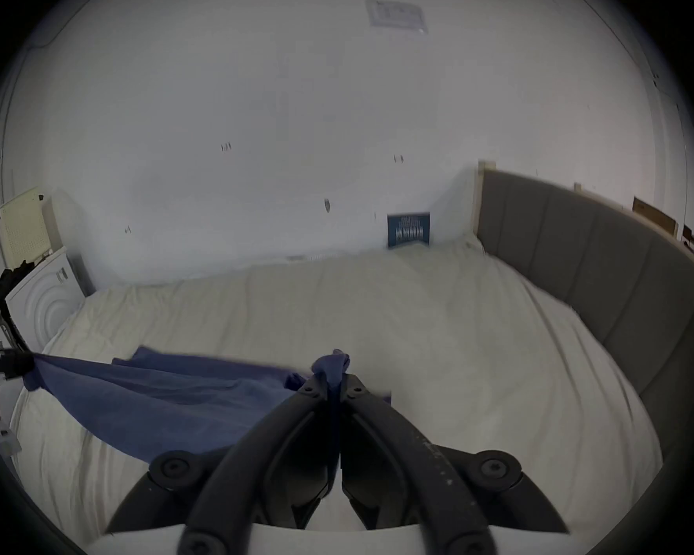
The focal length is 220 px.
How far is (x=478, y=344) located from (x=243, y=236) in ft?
2.77

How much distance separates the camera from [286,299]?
1.886 ft

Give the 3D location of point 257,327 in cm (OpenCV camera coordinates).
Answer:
(-20.6, 11.7, 47.9)

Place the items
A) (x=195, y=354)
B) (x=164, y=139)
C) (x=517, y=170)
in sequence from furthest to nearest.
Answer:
(x=517, y=170)
(x=164, y=139)
(x=195, y=354)

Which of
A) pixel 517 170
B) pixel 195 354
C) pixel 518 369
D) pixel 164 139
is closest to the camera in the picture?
pixel 518 369

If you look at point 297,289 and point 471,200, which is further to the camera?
point 471,200

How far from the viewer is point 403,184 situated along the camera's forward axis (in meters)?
0.77

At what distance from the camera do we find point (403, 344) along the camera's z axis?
40.1cm

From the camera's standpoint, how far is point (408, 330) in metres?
0.43

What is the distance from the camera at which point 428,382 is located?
321 mm

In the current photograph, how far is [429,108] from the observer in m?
0.63

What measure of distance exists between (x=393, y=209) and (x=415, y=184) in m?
0.13

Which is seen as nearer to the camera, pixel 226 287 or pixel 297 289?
pixel 297 289

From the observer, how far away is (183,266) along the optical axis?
0.83m

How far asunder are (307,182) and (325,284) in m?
0.38

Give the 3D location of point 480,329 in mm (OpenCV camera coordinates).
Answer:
(274, 105, 399)

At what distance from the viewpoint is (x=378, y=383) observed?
1.095 ft

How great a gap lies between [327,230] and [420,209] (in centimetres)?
37.3

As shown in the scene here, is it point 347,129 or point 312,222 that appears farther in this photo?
point 312,222

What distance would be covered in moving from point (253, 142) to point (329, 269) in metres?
0.53

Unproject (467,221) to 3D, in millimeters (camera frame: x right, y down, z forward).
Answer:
(520, -241, 857)

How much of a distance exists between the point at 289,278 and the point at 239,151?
1.637ft

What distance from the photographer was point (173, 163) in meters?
0.62
